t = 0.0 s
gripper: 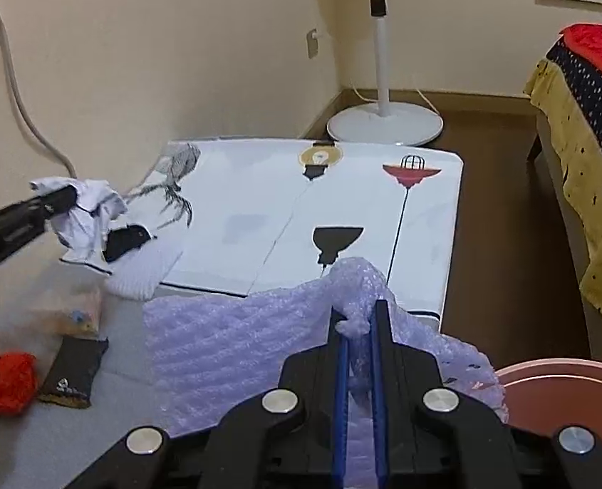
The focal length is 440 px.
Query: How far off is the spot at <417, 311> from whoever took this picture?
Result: 37.6 cm.
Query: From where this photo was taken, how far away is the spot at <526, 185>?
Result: Roughly 112.3 cm from the viewpoint.
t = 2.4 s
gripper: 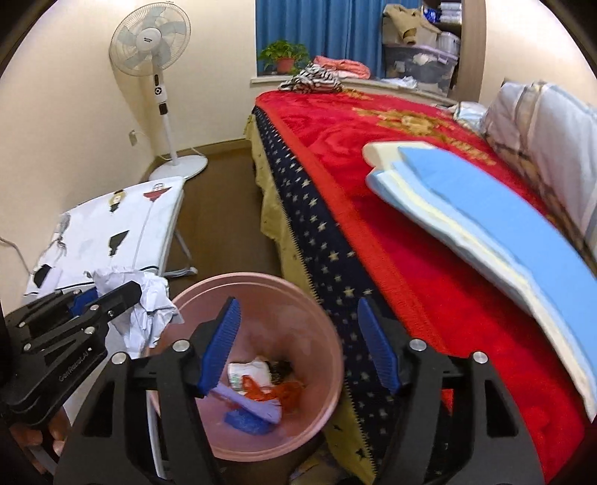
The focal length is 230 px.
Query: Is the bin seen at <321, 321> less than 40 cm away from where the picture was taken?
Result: Yep
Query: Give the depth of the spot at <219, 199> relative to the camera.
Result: Looks like 106.4 cm.
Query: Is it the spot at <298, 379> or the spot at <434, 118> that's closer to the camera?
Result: Should be the spot at <298, 379>.
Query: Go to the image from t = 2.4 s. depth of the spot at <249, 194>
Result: About 109.8 cm.
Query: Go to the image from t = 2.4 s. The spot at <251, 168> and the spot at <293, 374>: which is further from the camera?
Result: Farther: the spot at <251, 168>
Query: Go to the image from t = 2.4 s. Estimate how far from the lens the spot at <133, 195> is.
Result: About 46.3 cm from the camera.
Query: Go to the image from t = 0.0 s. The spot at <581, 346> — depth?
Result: Maybe 70.3 cm.
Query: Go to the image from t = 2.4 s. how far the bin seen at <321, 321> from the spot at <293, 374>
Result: Roughly 24.9 cm in a straight line.
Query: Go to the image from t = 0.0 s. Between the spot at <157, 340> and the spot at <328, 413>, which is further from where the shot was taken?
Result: The spot at <157, 340>, by depth.
